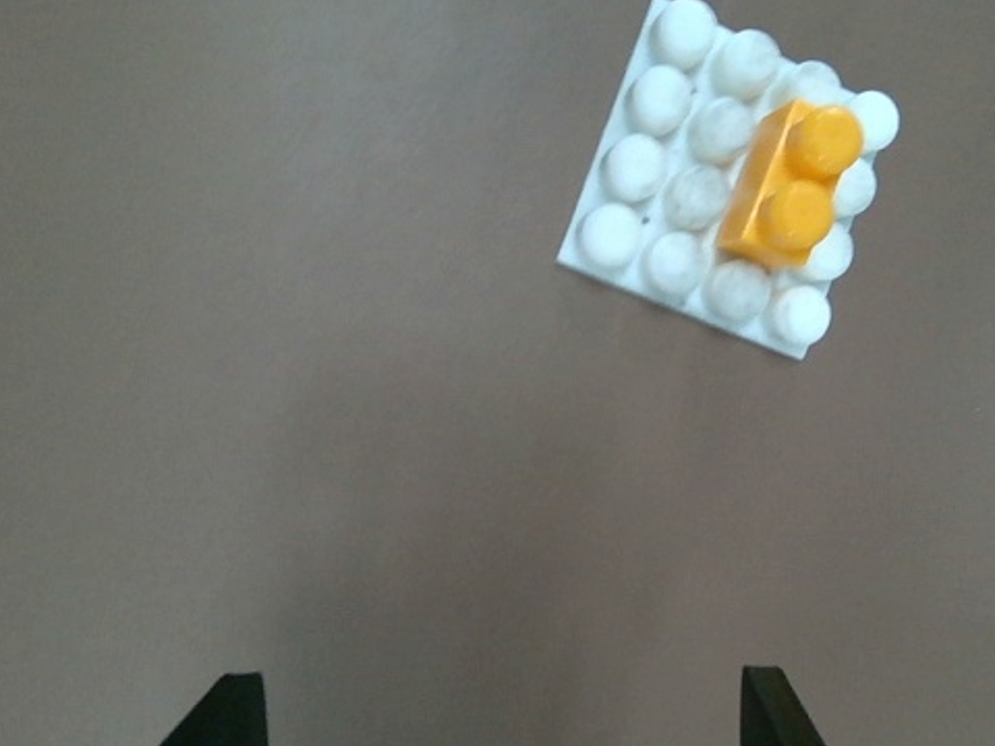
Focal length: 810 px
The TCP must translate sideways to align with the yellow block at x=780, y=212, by 9.9 centimeters to the right.
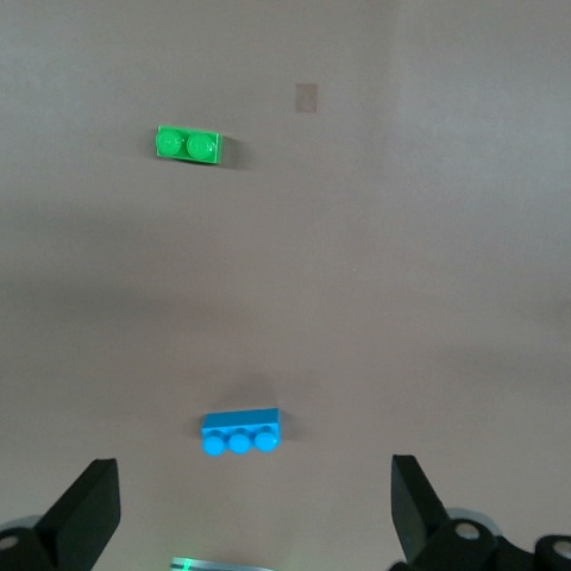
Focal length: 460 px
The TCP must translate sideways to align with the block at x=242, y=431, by 4.5 centimeters to the left.
